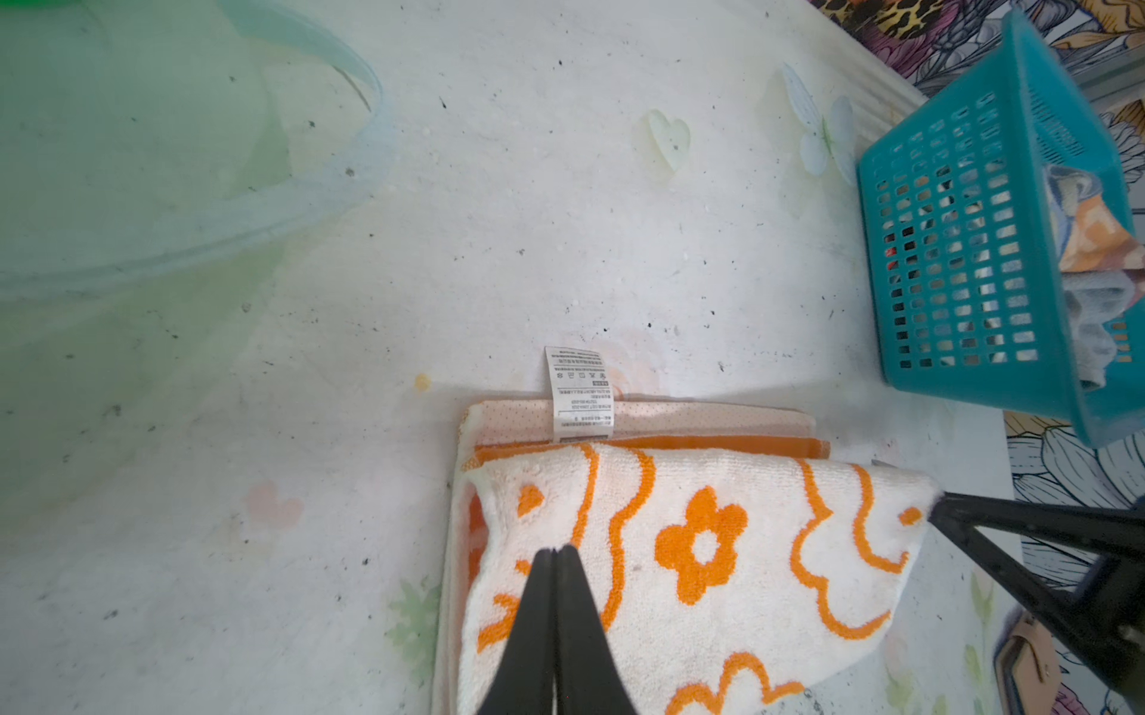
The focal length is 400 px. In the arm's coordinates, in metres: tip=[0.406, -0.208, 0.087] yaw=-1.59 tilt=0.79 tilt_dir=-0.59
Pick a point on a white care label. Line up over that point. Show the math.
White care label: pixel (582, 391)
Spot straight below the gripper: (485, 529)
Error right in the image ≈ 0.048 m
Error up in the image ≈ 0.046 m
Image right, in the arm's axes = (cos(yaw), sin(yaw)) = (cos(-1.59), sin(-1.59)) = (-0.019, -1.000)
Image up, in the arm's axes = (-sin(yaw), cos(yaw)) = (1.000, -0.019)
Move = error right × image right + error up × image up = 0.048 × (-0.019, -1.000) + 0.046 × (1.000, -0.019) = (0.045, -0.049) m
Target = tip + move = (0.406, -0.208) + (0.045, -0.049) = (0.451, -0.257) m
Distance to move = √(0.045² + (-0.049)²) = 0.067 m
Already lined up (within 0.02 m)? 0.067 ≥ 0.02, so no
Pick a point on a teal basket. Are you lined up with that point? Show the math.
Teal basket: pixel (975, 341)
Spot straight below the gripper: (485, 529)
Error right in the image ≈ 0.327 m
Error up in the image ≈ 0.083 m
Image right, in the arm's axes = (cos(yaw), sin(yaw)) = (cos(-1.59), sin(-1.59)) = (-0.019, -1.000)
Image up, in the arm's axes = (-sin(yaw), cos(yaw)) = (1.000, -0.019)
Move = error right × image right + error up × image up = 0.327 × (-0.019, -1.000) + 0.083 × (1.000, -0.019) = (0.077, -0.329) m
Target = tip + move = (0.406, -0.208) + (0.077, -0.329) = (0.483, -0.537) m
Distance to move = √(0.077² + (-0.329)²) = 0.338 m
Lined up (within 0.02 m)? 0.338 ≥ 0.02, so no
